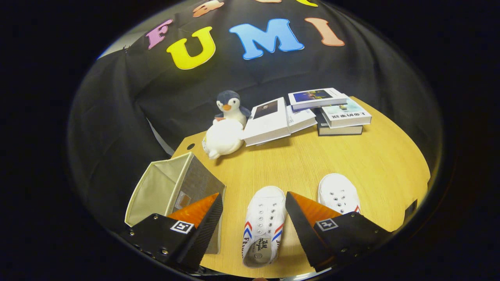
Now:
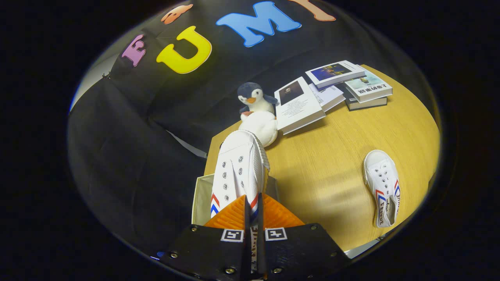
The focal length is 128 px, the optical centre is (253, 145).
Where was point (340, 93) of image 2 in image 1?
[313, 116]
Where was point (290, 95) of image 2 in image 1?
[265, 112]
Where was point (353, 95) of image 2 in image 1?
[326, 120]
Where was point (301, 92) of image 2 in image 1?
[275, 110]
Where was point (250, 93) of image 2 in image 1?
[227, 101]
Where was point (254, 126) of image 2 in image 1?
[221, 132]
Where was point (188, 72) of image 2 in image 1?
[186, 69]
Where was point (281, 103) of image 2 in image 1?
[254, 117]
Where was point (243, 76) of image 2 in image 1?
[231, 86]
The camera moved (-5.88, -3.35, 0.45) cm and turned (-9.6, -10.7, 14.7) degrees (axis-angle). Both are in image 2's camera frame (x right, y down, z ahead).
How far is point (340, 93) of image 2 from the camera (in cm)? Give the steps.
Match in image 1: (313, 116)
Lens distortion: too large to triangulate
Depth by eye ≈ 31.8 cm
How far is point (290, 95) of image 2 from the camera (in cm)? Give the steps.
Match in image 1: (265, 112)
Lens distortion: too large to triangulate
Depth by eye ≈ 45.9 cm
